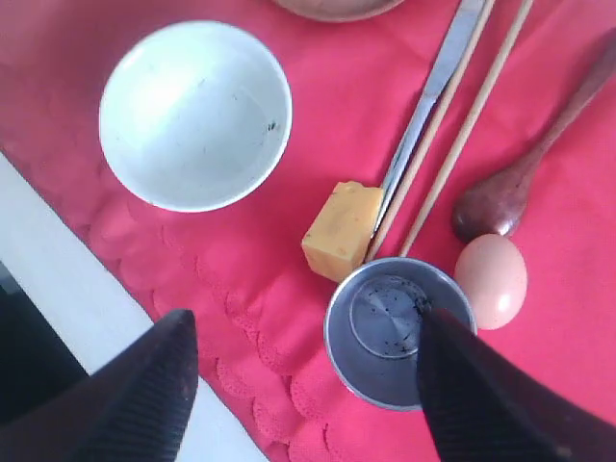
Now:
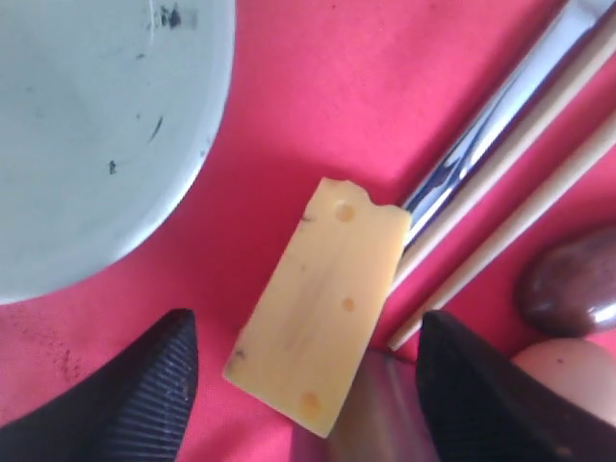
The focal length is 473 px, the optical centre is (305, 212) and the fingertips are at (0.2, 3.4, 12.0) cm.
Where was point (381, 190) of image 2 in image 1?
[368, 183]
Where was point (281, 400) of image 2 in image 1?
[328, 249]
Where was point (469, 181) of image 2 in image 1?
[407, 169]
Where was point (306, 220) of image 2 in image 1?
[333, 194]
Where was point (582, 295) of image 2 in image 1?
[478, 210]
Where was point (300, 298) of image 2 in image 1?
[334, 217]
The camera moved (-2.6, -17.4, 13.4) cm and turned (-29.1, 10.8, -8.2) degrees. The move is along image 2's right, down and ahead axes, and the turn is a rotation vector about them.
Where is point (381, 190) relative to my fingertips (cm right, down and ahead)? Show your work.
Same point in image 1: (368, 183)
Lens distortion: small
Corrected for the turn = (368, 183) rotated by (29.1, -10.8, 8.2) degrees = (304, -84)
Disparity in y = -84 - 190 = -274 px
Pixels from centre = -84 - 212 = -296 px
Depth = (focal length * move down - pixels from centre * move ahead) / disparity = (473 * (-17.4) - (-296) * 13.4) / (-274) = (-8230.2 - (-3966.4)) / (-274) = -4263.8 / (-274) = 15.6 cm
Right of the camera = (x - centre x) * depth / focal length = (381 - 305) * 15.6 / 473 = 2.5 cm
Down from the camera = (y - centre y) * depth / focal length = (190 - 212) * 15.6 / 473 = -0.7 cm
From the fingertips = (right, down, depth) - fingertips = (2.5, -0.7, 15.6) - (0.2, 3.4, 12.0) = (2.3, -4.1, 3.6) cm
Between the fingers? no
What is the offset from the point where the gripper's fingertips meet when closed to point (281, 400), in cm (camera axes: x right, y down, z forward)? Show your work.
Same point in image 1: (328, 249)
Lens distortion: small
Corrected for the turn = (328, 249) rotated by (29.1, -10.8, 8.2) degrees = (247, -9)
Disparity in y = -9 - 400 = -409 px
Pixels from centre = -9 - 212 = -221 px
Depth = (focal length * move down - pixels from centre * move ahead) / disparity = (473 * (-17.4) - (-221) * 13.4) / (-409) = (-8230.2 - (-2961.4)) / (-409) = -5268.8 / (-409) = 12.9 cm
Right of the camera = (x - centre x) * depth / focal length = (281 - 305) * 12.9 / 473 = -0.7 cm
Down from the camera = (y - centre y) * depth / focal length = (400 - 212) * 12.9 / 473 = 5.1 cm
From the fingertips = (right, down, depth) - fingertips = (-0.7, 5.1, 12.9) - (0.2, 3.4, 12.0) = (-0.9, 1.7, 0.9) cm
Between the fingers? no
